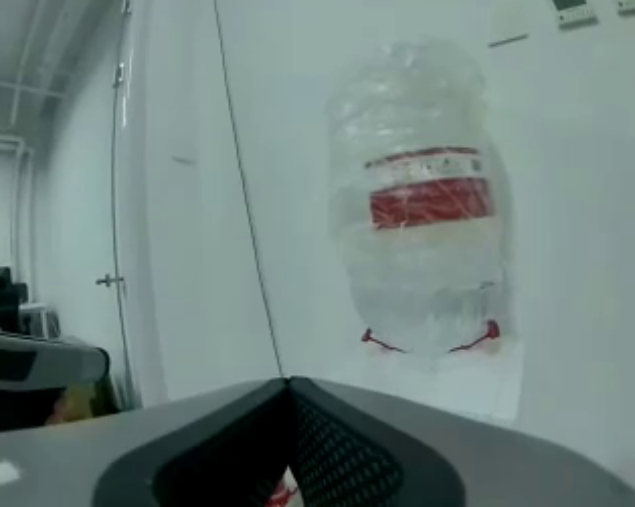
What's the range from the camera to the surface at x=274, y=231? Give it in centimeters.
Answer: About 84 cm.
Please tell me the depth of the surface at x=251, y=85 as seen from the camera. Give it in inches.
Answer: About 34 in.
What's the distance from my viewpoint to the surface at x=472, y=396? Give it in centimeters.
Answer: About 34 cm.
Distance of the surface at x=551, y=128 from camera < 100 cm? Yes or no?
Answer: Yes.
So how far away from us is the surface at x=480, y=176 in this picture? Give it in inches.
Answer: About 16 in.
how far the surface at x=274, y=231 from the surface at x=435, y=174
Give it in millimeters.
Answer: About 540 mm.
